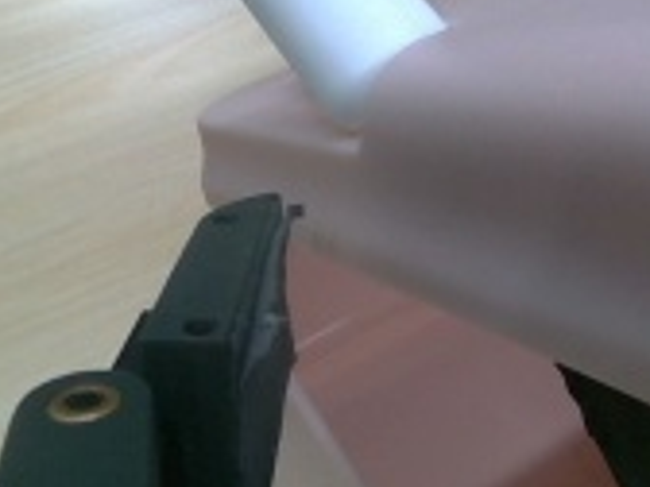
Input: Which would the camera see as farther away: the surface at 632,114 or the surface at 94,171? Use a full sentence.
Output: Of the surface at 632,114 and the surface at 94,171, the one farther from the camera is the surface at 94,171.
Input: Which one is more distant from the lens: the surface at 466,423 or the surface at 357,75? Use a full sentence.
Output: Between the surface at 357,75 and the surface at 466,423, the one that lies farther from the camera is the surface at 466,423.
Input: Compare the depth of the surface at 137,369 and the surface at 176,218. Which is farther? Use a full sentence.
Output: Of the surface at 137,369 and the surface at 176,218, the more remote from the camera is the surface at 176,218.
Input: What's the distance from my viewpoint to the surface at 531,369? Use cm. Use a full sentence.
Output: The distance between the lens and the surface at 531,369 is 30.9 cm.
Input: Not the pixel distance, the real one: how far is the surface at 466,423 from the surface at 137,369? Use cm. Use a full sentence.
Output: Between the surface at 466,423 and the surface at 137,369, the distance is 23.3 cm.
